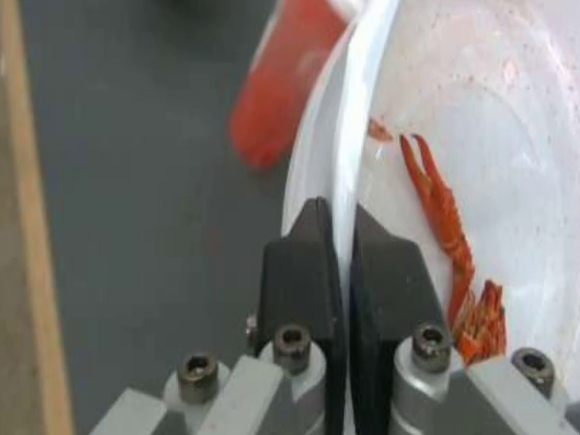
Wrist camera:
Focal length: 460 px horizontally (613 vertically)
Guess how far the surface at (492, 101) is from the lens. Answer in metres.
0.21 m

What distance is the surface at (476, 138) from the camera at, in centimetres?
21 cm

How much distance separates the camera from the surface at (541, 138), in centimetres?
22 cm

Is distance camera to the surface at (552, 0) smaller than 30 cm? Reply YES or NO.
YES

